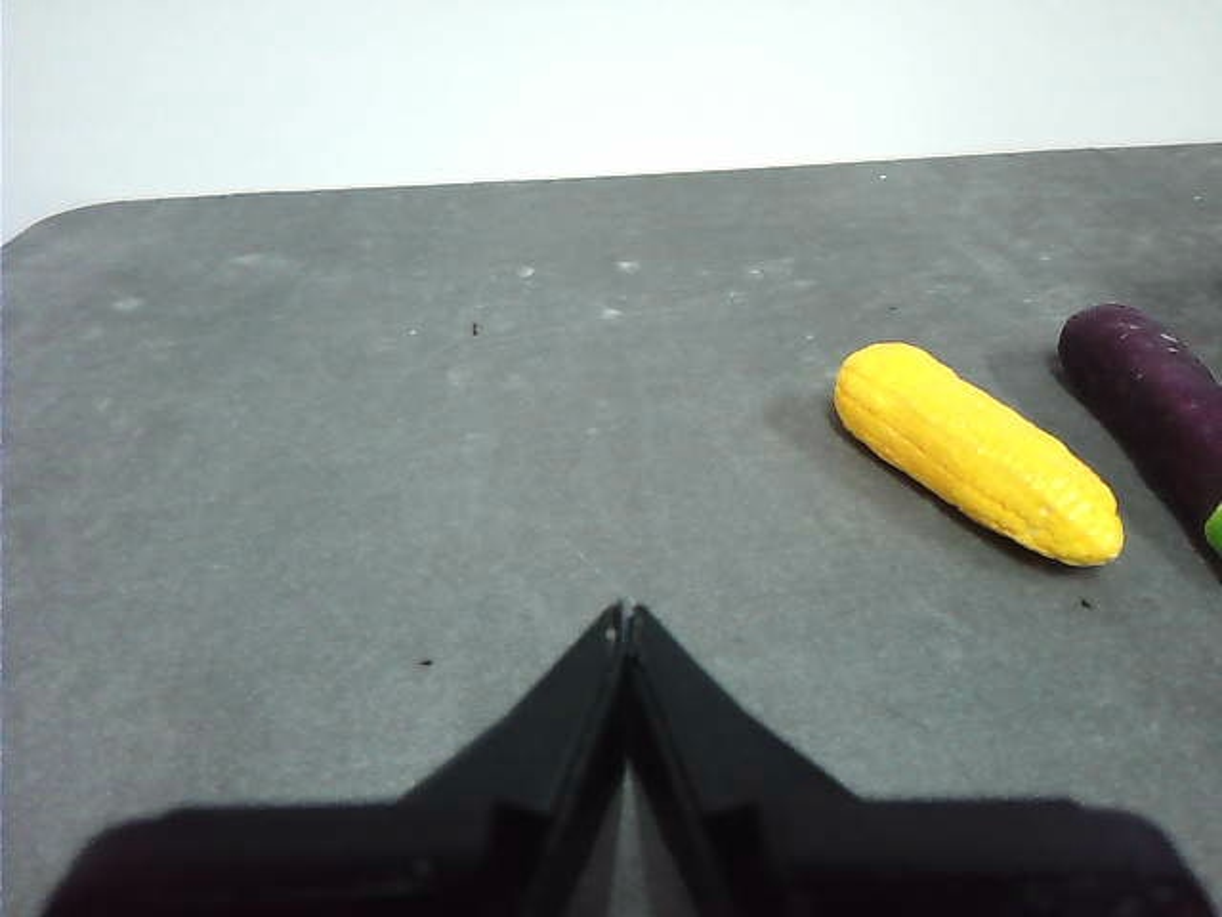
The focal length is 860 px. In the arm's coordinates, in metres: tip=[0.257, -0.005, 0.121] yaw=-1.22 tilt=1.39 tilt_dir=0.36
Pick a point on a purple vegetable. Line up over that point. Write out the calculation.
Purple vegetable: at (1152, 390)
Where the gripper would land: below the picture
Offset right in the picture ≈ 0.210 m
Offset up in the picture ≈ 0.215 m
Picture right, in the arm's axes = (cos(yaw), sin(yaw)) = (cos(-1.22), sin(-1.22)) = (0.344, -0.939)
Picture up, in the arm's axes = (-sin(yaw), cos(yaw)) = (0.939, 0.344)
Move = offset right × picture right + offset up × picture up = 0.210 × (0.344, -0.939) + 0.215 × (0.939, 0.344) = (0.274, -0.123) m
New position = tip + move = (0.257, -0.005) + (0.274, -0.123) = (0.531, -0.128) m
Length of the move = √(0.274² + (-0.123)²) = 0.300 m
Lined up before moving (within 0.02 m)? 0.300 ≥ 0.02, so no
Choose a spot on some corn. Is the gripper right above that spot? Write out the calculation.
Corn: at (976, 453)
Where the gripper would land: below the picture
Offset right in the picture ≈ 0.125 m
Offset up in the picture ≈ 0.169 m
Picture right, in the arm's axes = (cos(yaw), sin(yaw)) = (cos(-1.22), sin(-1.22)) = (0.344, -0.939)
Picture up, in the arm's axes = (-sin(yaw), cos(yaw)) = (0.939, 0.344)
Move = offset right × picture right + offset up × picture up = 0.125 × (0.344, -0.939) + 0.169 × (0.939, 0.344) = (0.202, -0.059) m
New position = tip + move = (0.257, -0.005) + (0.202, -0.059) = (0.459, -0.064) m
Length of the move = √(0.202² + (-0.059)²) = 0.210 m
Lined up (within 0.02 m)? 0.210 ≥ 0.02, so no
